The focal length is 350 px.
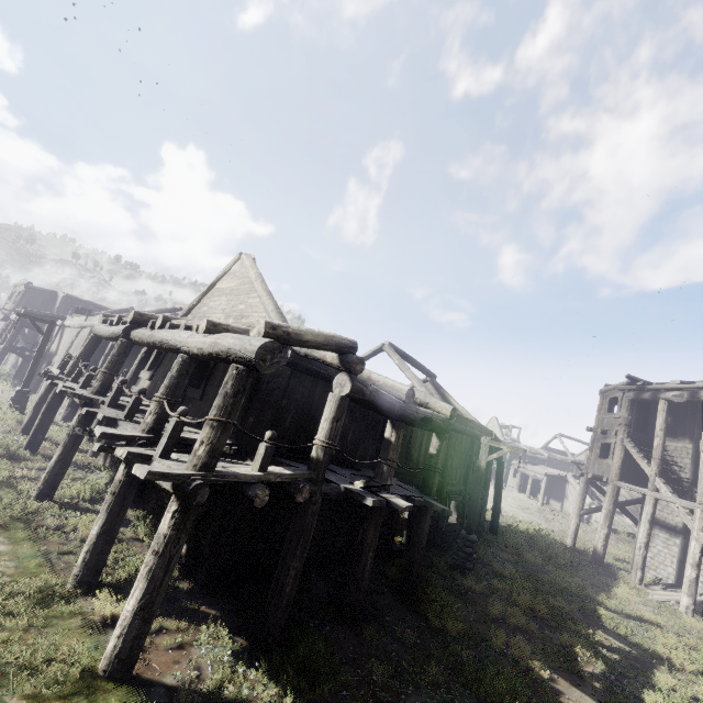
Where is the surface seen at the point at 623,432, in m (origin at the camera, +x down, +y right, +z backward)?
(4.60, 15.48, -20.02)

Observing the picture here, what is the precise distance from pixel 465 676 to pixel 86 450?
1518 cm

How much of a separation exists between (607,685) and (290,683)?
730 cm

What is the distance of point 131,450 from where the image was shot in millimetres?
5969

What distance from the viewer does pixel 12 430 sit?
14.2 metres

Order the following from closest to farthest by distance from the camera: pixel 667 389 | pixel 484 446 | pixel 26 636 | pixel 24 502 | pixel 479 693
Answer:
pixel 26 636 < pixel 479 693 < pixel 24 502 < pixel 484 446 < pixel 667 389

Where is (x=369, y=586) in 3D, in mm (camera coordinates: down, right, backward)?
(6349, 491, -9516)

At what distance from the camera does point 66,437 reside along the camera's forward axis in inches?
375

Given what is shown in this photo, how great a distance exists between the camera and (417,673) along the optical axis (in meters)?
6.56

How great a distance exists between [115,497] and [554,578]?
15.7 metres

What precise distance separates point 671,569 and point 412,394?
1913cm

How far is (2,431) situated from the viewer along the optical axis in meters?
13.9

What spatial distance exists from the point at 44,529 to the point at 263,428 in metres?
5.13

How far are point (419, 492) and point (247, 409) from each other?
17.4 feet

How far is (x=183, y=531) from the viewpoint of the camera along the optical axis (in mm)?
5145

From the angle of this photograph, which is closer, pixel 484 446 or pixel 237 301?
pixel 237 301

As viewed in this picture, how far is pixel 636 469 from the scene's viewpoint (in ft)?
64.8

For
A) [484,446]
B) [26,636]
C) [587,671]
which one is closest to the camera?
[26,636]

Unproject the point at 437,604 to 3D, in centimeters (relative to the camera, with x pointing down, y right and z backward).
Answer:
(637, 217, -884)

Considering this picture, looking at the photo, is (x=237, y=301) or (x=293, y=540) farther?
(x=237, y=301)

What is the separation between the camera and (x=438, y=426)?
10.1 meters

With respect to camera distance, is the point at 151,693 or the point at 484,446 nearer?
the point at 151,693

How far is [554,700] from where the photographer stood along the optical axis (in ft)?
22.0
